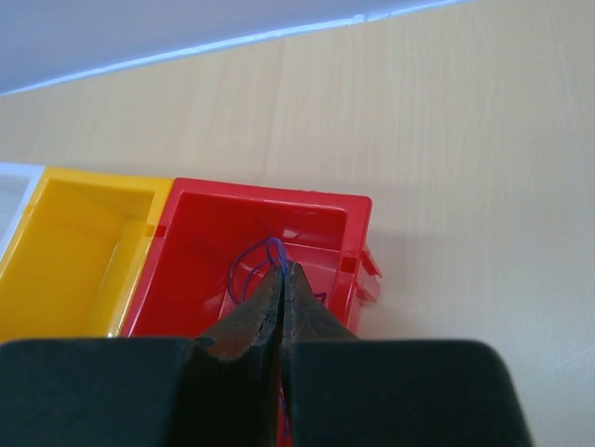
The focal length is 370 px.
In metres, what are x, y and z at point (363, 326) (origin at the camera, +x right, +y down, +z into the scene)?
(0.041, 0.063, 0.232)

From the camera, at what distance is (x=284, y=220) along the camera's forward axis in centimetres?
20.9

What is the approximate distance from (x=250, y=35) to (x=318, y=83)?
0.340ft

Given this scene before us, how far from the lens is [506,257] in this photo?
21.8 centimetres

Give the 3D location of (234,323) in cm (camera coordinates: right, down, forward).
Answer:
(-1.5, 2.3, 8.7)

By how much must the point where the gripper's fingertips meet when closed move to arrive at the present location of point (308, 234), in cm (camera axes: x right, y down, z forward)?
(1.1, -1.4, 7.6)

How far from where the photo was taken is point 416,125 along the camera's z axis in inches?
10.54

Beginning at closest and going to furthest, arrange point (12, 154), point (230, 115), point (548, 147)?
1. point (548, 147)
2. point (230, 115)
3. point (12, 154)

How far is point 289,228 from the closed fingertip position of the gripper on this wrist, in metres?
0.08

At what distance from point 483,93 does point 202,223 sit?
214mm

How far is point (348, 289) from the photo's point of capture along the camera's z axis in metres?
0.17

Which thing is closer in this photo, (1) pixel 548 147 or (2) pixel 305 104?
(1) pixel 548 147

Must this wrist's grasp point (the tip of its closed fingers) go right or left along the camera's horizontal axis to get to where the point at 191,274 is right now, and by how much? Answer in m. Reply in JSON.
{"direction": "left", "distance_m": 0.061}

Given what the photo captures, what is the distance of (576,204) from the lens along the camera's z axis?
0.21m

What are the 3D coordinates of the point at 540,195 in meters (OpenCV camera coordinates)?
(0.148, -0.019, 0.224)

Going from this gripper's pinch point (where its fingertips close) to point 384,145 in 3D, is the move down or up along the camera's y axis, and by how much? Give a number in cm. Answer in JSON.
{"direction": "up", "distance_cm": 7.8}

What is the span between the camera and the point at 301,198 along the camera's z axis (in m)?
0.19

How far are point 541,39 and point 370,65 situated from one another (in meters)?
0.12

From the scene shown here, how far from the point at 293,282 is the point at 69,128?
1.332 ft

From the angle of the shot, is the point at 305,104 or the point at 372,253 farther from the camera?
the point at 305,104

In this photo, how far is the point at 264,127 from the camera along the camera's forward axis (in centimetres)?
31.5

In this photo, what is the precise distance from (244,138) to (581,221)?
9.74 inches

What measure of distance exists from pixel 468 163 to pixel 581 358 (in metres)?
0.13

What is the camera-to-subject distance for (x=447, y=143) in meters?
0.26

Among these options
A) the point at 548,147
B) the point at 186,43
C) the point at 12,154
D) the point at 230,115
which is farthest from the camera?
the point at 12,154

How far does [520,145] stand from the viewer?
0.780 feet

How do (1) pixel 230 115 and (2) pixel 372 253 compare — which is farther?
(1) pixel 230 115
